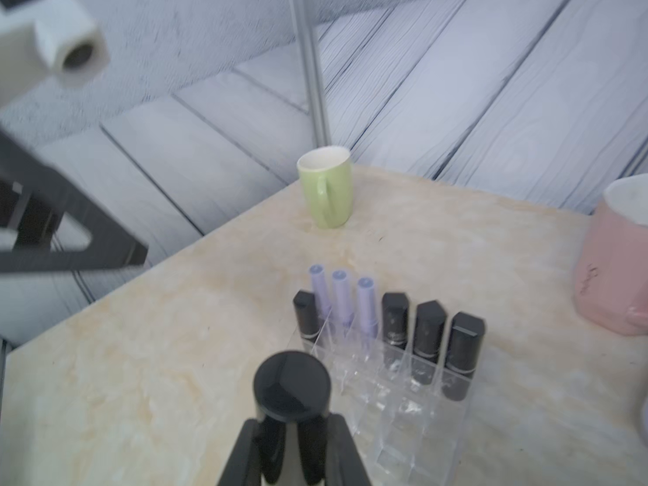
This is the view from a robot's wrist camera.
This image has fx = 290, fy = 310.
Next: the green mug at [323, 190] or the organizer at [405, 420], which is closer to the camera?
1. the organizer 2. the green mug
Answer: 1
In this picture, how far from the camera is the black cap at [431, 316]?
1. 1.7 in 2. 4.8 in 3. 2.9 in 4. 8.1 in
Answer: 4
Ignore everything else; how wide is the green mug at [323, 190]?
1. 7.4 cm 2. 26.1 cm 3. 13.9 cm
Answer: 1
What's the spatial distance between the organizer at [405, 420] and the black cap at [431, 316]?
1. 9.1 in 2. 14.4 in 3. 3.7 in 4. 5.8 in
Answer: 3
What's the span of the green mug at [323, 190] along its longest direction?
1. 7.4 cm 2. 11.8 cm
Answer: 2
